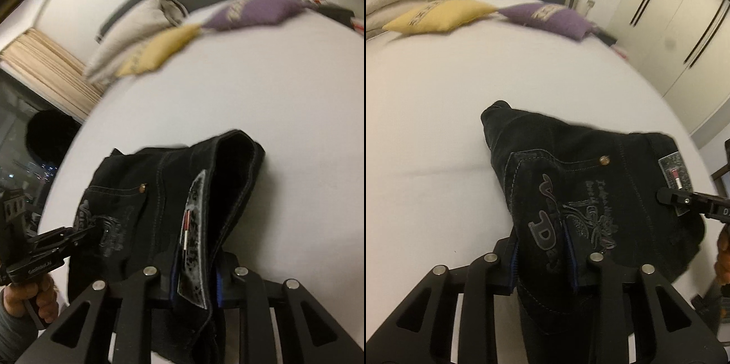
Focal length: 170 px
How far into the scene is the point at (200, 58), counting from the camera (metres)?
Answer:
about 0.488 m
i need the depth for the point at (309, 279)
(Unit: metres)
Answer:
about 0.105 m
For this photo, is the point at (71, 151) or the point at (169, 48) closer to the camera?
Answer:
the point at (169, 48)
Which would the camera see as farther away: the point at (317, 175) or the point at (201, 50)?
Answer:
the point at (201, 50)
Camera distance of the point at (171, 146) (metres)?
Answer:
about 0.311 m
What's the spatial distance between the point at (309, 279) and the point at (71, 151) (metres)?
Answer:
about 1.431 m
